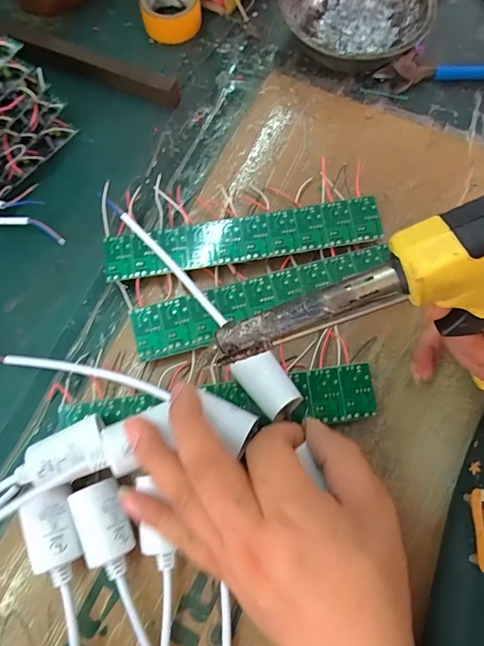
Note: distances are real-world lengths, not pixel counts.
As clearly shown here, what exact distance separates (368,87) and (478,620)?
39.4 centimetres

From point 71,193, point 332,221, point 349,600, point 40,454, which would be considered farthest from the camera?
point 71,193

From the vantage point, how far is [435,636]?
0.231 metres

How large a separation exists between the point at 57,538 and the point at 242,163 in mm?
295

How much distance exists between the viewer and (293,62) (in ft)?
1.202

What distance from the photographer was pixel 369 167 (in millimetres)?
326

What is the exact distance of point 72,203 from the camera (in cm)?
32.6

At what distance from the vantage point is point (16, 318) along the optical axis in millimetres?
301

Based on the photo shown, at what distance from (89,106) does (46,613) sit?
1.261 ft

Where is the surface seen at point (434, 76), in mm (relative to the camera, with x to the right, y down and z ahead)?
(170, -217, 353)

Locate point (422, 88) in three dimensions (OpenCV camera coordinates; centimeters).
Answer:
(16.0, -20.8, 35.7)

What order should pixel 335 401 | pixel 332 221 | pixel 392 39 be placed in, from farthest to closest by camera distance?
pixel 392 39 → pixel 332 221 → pixel 335 401

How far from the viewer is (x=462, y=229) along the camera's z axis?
0.512 feet

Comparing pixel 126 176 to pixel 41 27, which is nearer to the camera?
pixel 126 176

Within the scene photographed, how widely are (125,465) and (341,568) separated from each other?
0.122 m

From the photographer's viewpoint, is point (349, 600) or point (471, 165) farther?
point (471, 165)

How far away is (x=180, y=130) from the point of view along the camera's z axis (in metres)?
0.347

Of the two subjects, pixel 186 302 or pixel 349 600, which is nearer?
pixel 349 600

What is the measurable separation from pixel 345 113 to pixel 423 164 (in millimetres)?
81

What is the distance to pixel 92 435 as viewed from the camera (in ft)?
0.776

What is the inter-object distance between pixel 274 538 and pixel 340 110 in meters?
0.336

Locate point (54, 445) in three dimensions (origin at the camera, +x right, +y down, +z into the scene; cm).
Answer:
(-10.9, 7.1, 23.2)

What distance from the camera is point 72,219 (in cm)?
32.2
